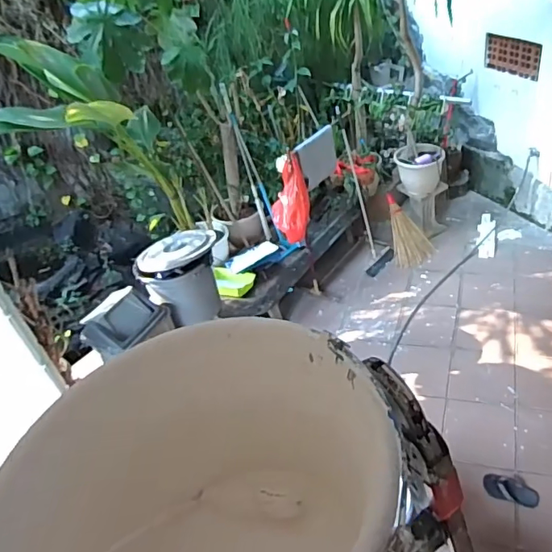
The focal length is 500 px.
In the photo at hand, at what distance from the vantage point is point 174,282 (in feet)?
8.749

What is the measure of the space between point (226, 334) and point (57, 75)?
2566 mm

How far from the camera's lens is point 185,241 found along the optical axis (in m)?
2.691

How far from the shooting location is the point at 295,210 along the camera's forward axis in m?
2.958

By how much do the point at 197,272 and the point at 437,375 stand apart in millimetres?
1439

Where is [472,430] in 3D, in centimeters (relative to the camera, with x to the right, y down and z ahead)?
(102.1, 79.8, 248.4)

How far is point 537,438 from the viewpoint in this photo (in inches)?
92.23

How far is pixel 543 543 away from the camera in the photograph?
6.674 feet

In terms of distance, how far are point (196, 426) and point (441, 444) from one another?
0.249 m

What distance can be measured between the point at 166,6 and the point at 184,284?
4.555 ft

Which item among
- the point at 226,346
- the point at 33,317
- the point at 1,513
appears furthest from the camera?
the point at 33,317

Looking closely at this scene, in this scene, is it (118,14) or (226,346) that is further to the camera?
(118,14)

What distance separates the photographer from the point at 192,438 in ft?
1.808

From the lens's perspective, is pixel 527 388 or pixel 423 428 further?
pixel 527 388

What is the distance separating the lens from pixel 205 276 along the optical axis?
2780 mm

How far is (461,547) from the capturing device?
0.501 metres

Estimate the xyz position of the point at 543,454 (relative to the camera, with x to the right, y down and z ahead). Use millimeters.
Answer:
(1302, 869, 2282)

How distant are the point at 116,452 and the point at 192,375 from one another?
0.092m

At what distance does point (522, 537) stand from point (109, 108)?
268.1cm

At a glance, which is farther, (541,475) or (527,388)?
(527,388)

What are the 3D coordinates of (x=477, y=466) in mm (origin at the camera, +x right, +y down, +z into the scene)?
(995, 934, 2366)

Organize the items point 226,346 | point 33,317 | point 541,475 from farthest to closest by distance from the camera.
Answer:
point 33,317
point 541,475
point 226,346

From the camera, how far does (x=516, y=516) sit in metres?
2.136
